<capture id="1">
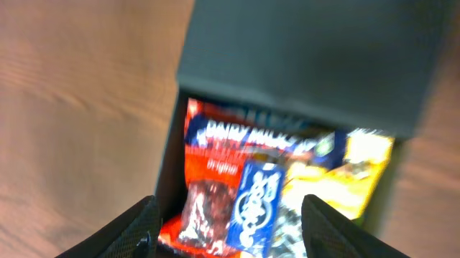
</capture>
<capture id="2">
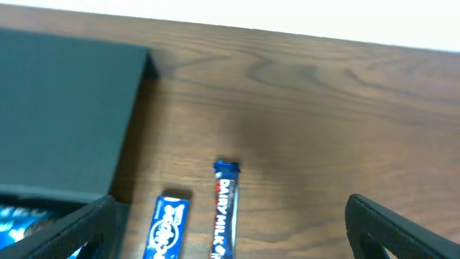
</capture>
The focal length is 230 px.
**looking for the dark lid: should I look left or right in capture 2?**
left

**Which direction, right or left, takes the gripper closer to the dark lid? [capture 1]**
right

